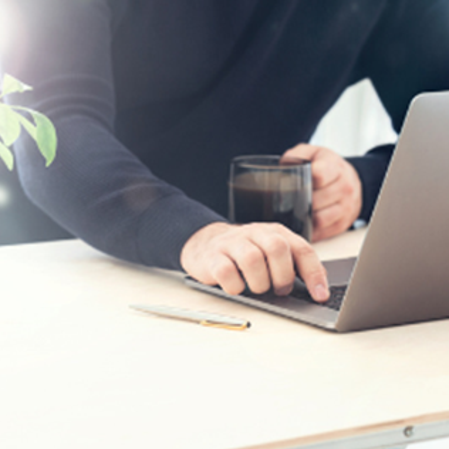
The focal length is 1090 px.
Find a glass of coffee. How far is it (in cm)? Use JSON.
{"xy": [272, 192], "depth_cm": 131.9}
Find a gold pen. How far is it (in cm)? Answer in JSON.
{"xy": [195, 317], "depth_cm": 109.3}
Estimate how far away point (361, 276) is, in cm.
100.3
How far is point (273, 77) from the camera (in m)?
1.76
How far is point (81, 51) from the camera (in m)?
1.38
